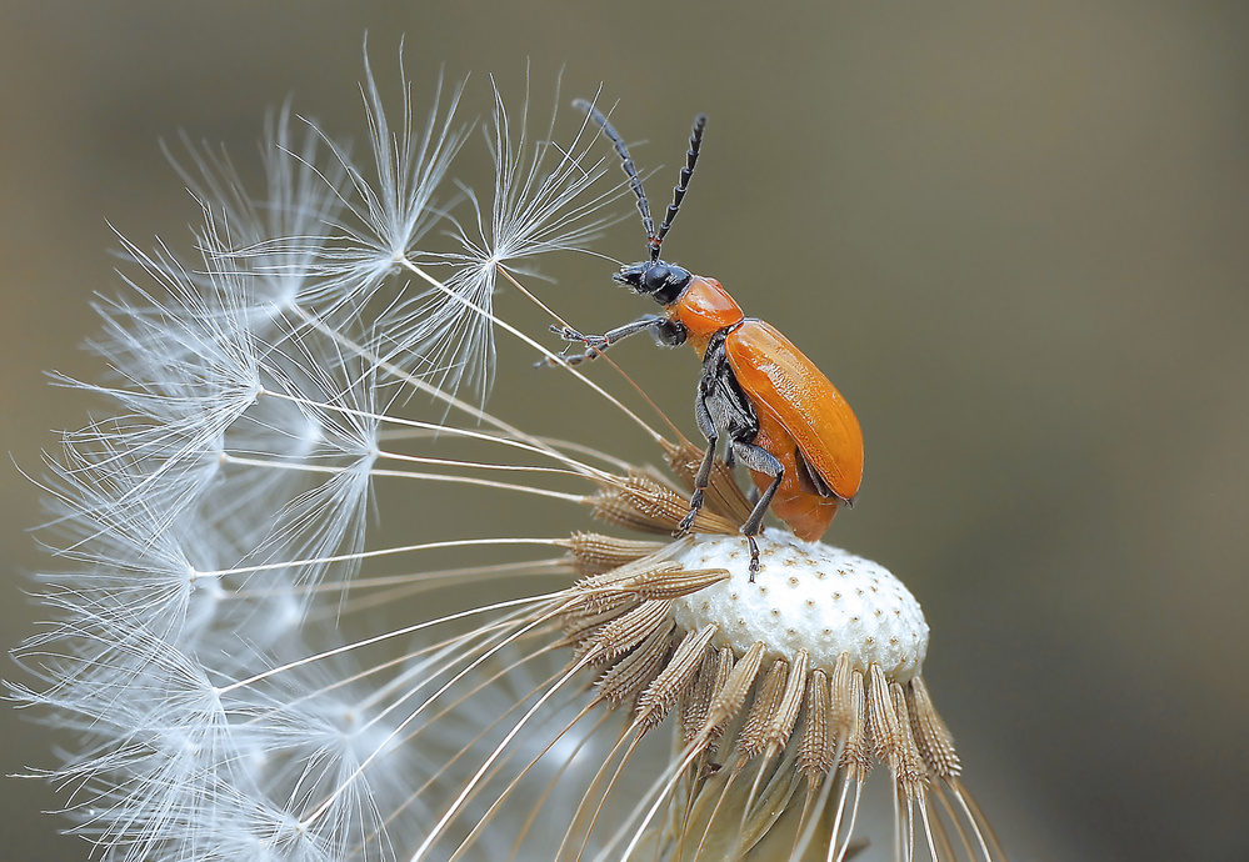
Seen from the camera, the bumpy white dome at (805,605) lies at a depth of 1.4 inches.
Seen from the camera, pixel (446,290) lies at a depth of 1.6 inches.
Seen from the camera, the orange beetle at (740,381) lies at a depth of 1.5 inches.
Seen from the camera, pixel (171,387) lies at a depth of 1.6 inches.
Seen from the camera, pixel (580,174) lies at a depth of 1.6 inches.
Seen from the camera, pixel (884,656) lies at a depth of 1.4 inches.
